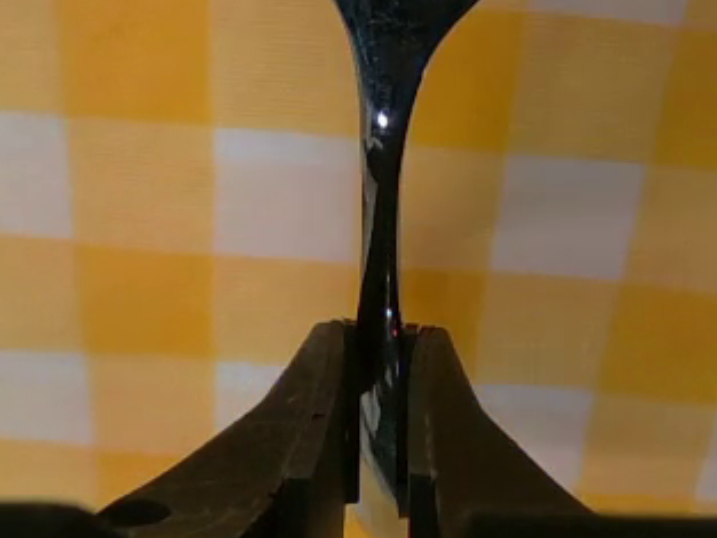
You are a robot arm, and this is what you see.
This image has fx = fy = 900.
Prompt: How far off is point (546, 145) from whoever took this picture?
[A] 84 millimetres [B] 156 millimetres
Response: B

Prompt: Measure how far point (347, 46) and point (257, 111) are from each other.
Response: 19 millimetres

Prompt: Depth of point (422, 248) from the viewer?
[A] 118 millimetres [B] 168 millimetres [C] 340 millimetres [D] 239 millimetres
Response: B

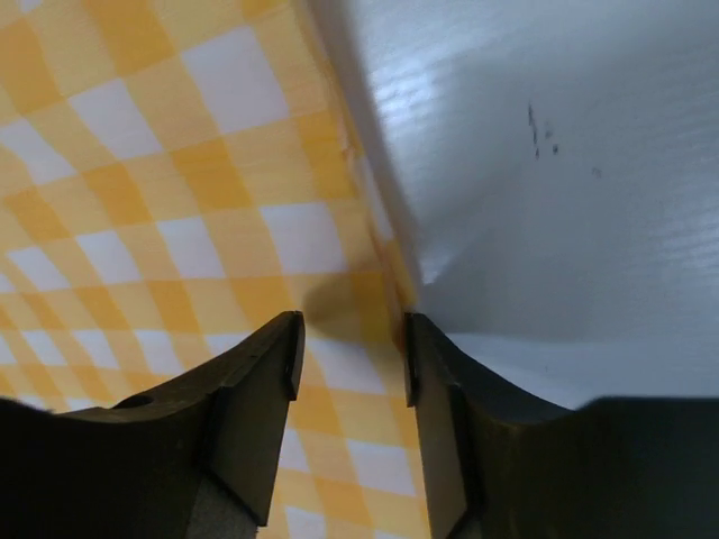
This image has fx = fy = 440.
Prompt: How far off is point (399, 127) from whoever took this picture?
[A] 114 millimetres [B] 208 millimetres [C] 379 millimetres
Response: A

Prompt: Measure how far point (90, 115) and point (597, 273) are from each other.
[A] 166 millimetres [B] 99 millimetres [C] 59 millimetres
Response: A

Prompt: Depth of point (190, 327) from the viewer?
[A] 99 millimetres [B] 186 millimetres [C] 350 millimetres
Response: B

